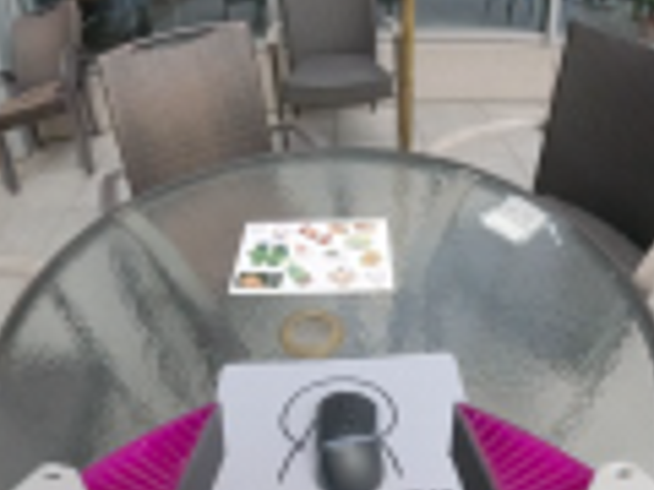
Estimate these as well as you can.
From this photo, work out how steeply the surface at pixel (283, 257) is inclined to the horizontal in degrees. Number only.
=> 1
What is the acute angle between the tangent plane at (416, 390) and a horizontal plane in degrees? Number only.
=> 1
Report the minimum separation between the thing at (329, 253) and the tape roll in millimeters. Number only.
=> 45
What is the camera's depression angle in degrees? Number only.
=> 39
